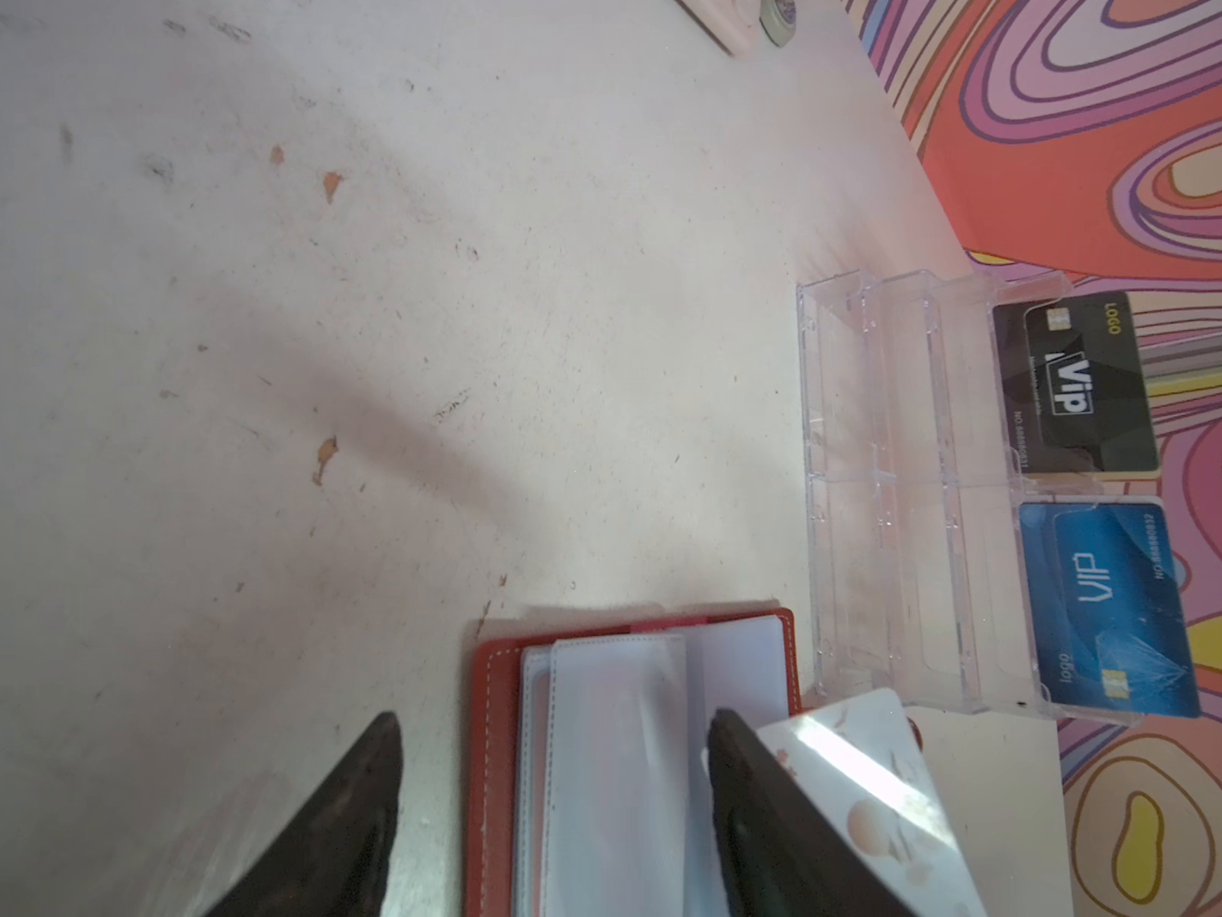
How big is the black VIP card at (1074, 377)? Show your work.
Real span: about 8.3 cm
Edges: (1064, 298), (1086, 472)
Span in the image = sqrt((1086 - 1064)^2 + (472 - 298)^2) = 175 px
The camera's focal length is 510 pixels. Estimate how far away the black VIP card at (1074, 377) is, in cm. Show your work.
Depth = focal length * real span / span in the image = 510 * 8.3 / 175 = 24.2 cm
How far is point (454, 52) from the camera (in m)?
0.156
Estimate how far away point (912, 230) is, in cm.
44.5
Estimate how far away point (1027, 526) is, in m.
0.253
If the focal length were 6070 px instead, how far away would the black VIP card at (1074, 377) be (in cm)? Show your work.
Depth = focal length * real span / span in the image = 6070 * 8.3 / 175 = 287.9 cm
